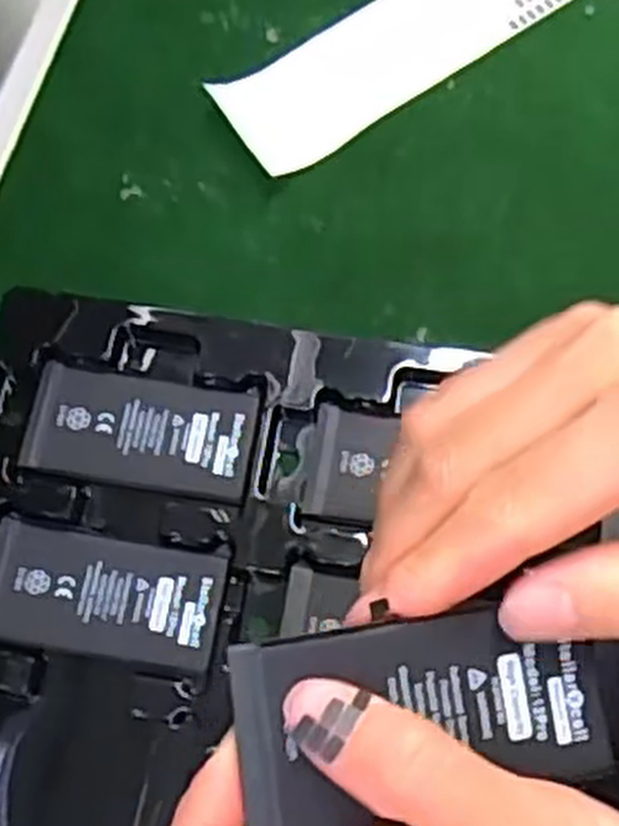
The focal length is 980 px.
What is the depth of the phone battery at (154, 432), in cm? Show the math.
Edge pixels: (30, 414), (251, 448)
Actual size ≈ 8.4 cm
Size in pixels = sqrt((251 - 30)^2 + (448 - 414)^2) = 224 px
Depth = focal length * actual size / size in pixels = 980 * 8.4 / 224 = 36.8 cm
